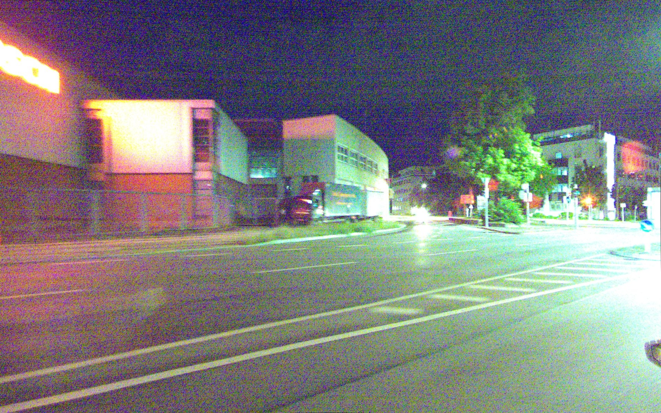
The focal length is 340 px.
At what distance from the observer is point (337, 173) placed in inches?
1500

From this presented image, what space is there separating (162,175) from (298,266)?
22.0 m

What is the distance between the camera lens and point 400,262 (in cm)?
931

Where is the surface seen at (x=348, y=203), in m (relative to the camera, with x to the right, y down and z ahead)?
(1.57, -0.56, 33.55)

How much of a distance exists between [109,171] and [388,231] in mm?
21506

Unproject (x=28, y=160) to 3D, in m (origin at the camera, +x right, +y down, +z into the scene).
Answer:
(-19.13, -2.91, 21.28)

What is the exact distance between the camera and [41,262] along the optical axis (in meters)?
8.31

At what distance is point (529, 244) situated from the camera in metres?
14.0

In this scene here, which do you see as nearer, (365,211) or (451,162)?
(451,162)

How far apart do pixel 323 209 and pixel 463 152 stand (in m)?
15.9

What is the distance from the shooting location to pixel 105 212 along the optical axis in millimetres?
25892

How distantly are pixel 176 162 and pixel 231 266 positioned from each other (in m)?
21.0

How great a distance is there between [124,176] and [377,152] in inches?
1523

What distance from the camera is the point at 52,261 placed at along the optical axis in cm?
849

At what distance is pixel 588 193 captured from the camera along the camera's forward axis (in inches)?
2611

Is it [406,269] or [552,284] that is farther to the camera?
[406,269]

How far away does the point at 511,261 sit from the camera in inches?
374

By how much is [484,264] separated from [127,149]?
87.5 feet

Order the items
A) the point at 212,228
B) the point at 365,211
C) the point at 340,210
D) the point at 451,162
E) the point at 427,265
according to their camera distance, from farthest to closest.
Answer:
1. the point at 365,211
2. the point at 451,162
3. the point at 340,210
4. the point at 212,228
5. the point at 427,265

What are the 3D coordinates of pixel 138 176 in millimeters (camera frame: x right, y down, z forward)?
(-14962, -2398, 26067)

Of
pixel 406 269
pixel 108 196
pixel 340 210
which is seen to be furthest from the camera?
pixel 340 210

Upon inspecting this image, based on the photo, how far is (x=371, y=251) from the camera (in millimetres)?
11274
